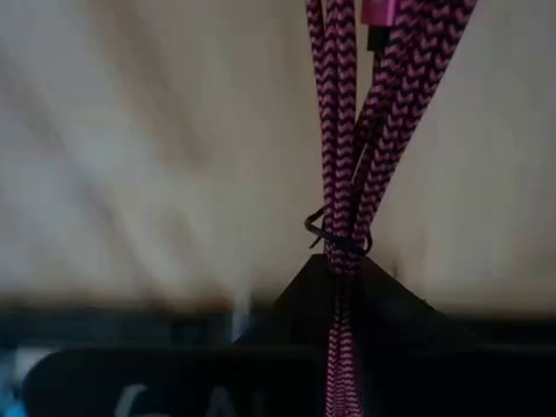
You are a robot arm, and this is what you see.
the point at column 216, row 85 observed depth:
16.5 cm
closest to lens, the point at column 172, row 28 or the point at column 498, row 328:
the point at column 172, row 28
the point at column 53, row 277 distance from lens:
29.1 cm
